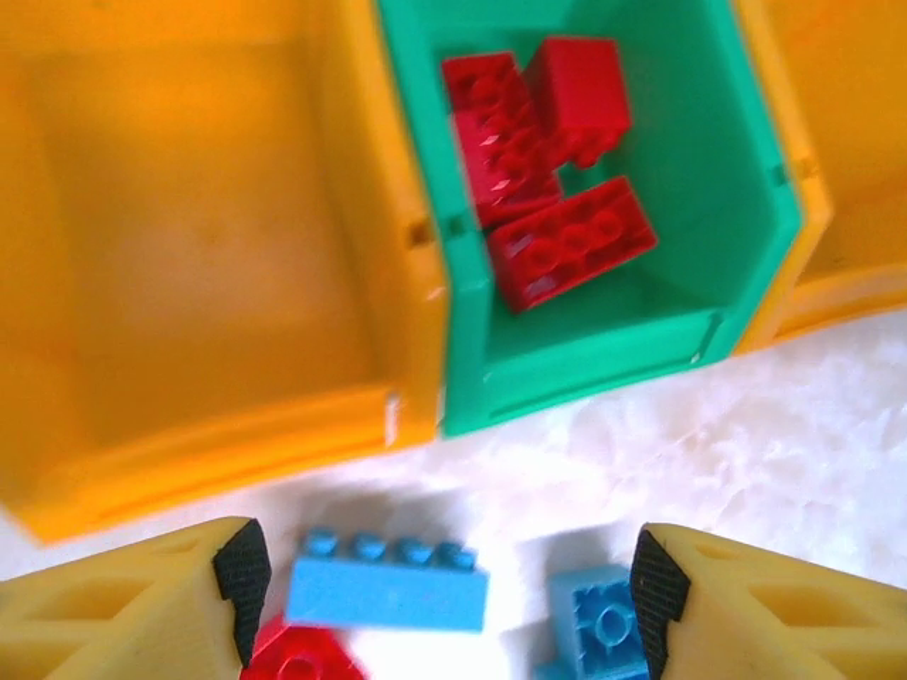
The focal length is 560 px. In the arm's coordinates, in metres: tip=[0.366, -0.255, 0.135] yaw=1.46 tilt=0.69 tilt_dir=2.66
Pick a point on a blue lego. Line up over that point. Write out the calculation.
Blue lego: at (360, 581)
Spot straight below the gripper: (353, 492)
Offset right in the picture ≈ -0.001 m
Offset up in the picture ≈ -0.024 m
Picture right, in the arm's axes = (cos(yaw), sin(yaw)) = (cos(1.46), sin(1.46)) = (0.111, 0.994)
Picture up, in the arm's axes = (-sin(yaw), cos(yaw)) = (-0.994, 0.111)
Move = offset right * picture right + offset up * picture up = -0.001 * (0.111, 0.994) + (-0.024) * (-0.994, 0.111) = (0.024, -0.004) m
Target = tip + move = (0.366, -0.255) + (0.024, -0.004) = (0.390, -0.259) m
Distance to move = sqrt(0.024^2 + (-0.004)^2) = 0.024 m
Lined up already (within 0.02 m)? 0.024 >= 0.02, so no
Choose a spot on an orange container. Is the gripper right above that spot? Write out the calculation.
Orange container: at (224, 289)
Spot straight below the gripper: (353, 492)
Offset right in the picture ≈ -0.050 m
Offset up in the picture ≈ 0.074 m
Picture right, in the arm's axes = (cos(yaw), sin(yaw)) = (cos(1.46), sin(1.46)) = (0.111, 0.994)
Picture up, in the arm's axes = (-sin(yaw), cos(yaw)) = (-0.994, 0.111)
Move = offset right * picture right + offset up * picture up = -0.050 * (0.111, 0.994) + 0.074 * (-0.994, 0.111) = (-0.079, -0.041) m
Target = tip + move = (0.366, -0.255) + (-0.079, -0.041) = (0.287, -0.296) m
Distance to move = sqrt((-0.079)^2 + (-0.041)^2) = 0.089 m
Lined up (within 0.02 m)? 0.089 >= 0.02, so no
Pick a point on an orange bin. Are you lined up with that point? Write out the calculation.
Orange bin: at (829, 60)
Spot straight below the gripper: (353, 492)
Offset right in the picture ≈ 0.215 m
Offset up in the picture ≈ 0.200 m
Picture right, in the arm's axes = (cos(yaw), sin(yaw)) = (cos(1.46), sin(1.46)) = (0.111, 0.994)
Picture up, in the arm's axes = (-sin(yaw), cos(yaw)) = (-0.994, 0.111)
Move = offset right * picture right + offset up * picture up = 0.215 * (0.111, 0.994) + 0.200 * (-0.994, 0.111) = (-0.175, 0.236) m
Target = tip + move = (0.366, -0.255) + (-0.175, 0.236) = (0.191, -0.019) m
Distance to move = sqrt((-0.175)^2 + 0.236^2) = 0.294 m
Lined up (within 0.02 m)? 0.294 >= 0.02, so no
